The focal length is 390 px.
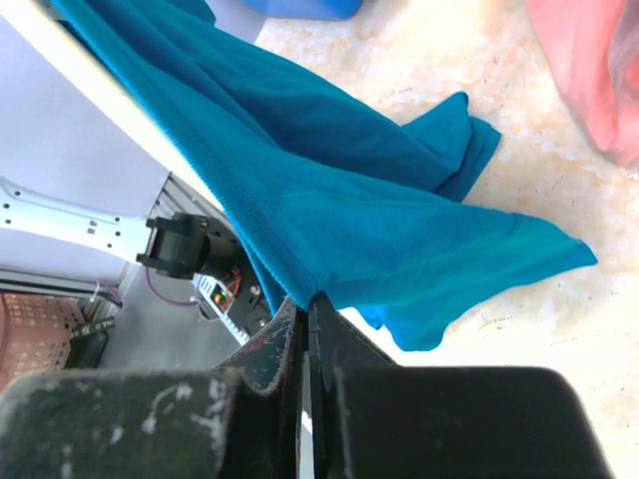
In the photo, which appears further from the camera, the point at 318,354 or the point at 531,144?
the point at 531,144

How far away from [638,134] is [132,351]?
32.32 inches

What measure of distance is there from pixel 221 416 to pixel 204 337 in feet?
2.10

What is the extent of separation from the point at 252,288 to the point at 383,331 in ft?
0.73

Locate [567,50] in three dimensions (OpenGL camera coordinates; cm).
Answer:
(23.8, 18.5, -37.0)

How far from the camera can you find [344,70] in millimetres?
573

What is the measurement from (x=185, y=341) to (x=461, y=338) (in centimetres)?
46.3

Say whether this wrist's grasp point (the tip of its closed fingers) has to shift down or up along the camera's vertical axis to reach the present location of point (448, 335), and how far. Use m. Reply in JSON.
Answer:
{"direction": "down", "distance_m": 0.074}

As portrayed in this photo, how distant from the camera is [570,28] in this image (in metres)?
0.37

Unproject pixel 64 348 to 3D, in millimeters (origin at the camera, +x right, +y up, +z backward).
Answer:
(-557, -231, -845)

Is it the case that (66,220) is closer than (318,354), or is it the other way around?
(318,354)

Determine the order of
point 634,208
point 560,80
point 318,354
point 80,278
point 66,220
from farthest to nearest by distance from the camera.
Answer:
point 80,278 > point 66,220 > point 560,80 > point 634,208 > point 318,354

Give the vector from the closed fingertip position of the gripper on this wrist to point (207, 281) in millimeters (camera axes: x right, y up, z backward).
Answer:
(-185, -45, -508)

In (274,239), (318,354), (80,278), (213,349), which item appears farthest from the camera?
(80,278)

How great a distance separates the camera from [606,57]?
1.071 feet

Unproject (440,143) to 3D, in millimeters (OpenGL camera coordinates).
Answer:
(128, 105, -412)

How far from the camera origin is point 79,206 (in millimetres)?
487

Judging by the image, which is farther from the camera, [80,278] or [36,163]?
[80,278]

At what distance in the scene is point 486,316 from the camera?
1.240 feet

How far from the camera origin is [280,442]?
0.06m

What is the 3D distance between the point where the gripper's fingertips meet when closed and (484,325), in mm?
288

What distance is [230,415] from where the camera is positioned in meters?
0.03

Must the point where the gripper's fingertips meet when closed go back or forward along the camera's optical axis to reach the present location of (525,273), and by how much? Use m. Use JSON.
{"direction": "forward", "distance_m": 0.186}

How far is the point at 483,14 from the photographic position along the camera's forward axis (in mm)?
451

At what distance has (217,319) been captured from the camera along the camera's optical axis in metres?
0.62

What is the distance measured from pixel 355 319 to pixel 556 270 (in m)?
0.22

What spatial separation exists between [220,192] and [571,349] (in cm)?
33.7
